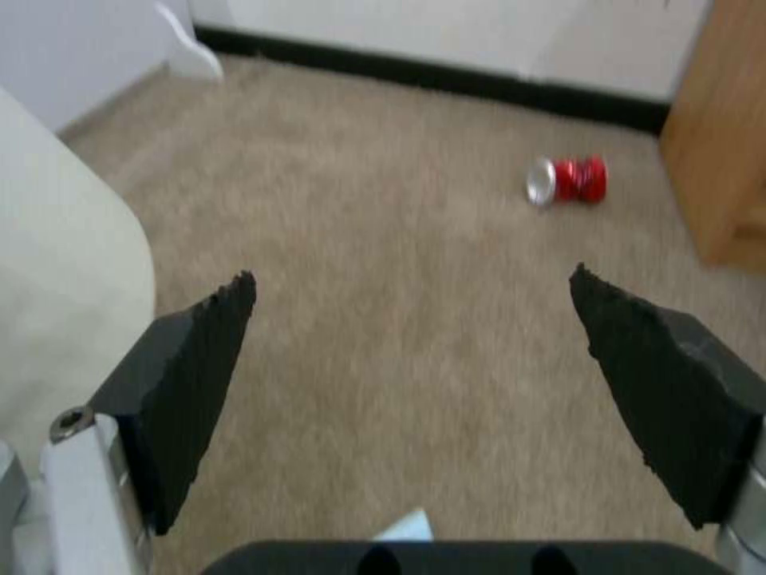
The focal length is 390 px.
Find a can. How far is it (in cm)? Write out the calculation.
Location: (559, 180)
Endpoints: (526, 182), (607, 179)
Size in the image = √((607 - 526)² + (182 - 179)²) = 81 px
Actual size ≈ 12.2 cm
Distance = focal length · actual size / size in the image = 390 · 12.2 / 81 = 58.7 cm
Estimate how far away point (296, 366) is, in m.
0.445
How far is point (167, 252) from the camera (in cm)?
54.7
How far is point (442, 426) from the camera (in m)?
0.407
